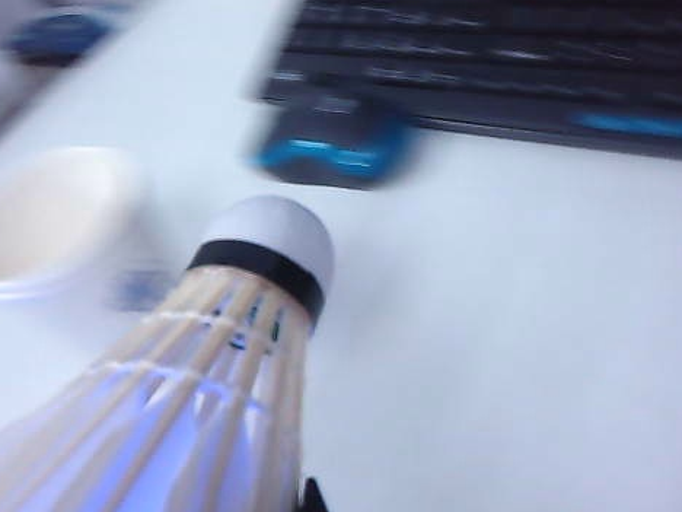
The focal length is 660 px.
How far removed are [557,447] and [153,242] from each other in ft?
0.555

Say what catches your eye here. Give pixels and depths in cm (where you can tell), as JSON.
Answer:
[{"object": "badminton", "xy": [219, 379]}, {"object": "white paper cup", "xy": [37, 219], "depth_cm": 27.3}]

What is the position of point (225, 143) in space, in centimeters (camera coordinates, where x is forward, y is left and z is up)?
(42.9, 7.5, 7.3)

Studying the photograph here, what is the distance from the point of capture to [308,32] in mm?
430

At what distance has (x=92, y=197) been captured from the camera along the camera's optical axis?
27.0 cm

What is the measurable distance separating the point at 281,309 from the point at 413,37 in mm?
295

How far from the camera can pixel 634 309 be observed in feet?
0.851

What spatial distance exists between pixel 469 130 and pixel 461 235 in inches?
2.70

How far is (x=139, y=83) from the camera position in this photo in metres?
0.515

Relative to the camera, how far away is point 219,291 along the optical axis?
12.0 cm

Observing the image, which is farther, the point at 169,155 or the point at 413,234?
the point at 169,155

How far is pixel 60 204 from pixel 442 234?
16.8 cm

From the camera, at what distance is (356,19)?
0.411 meters

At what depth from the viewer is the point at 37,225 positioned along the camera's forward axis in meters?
0.273

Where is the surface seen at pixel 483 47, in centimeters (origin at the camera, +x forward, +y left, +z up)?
(35.1, -7.6, 11.2)

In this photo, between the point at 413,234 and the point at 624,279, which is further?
the point at 413,234

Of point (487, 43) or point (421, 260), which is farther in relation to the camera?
point (487, 43)

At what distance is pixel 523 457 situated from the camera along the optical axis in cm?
23.6
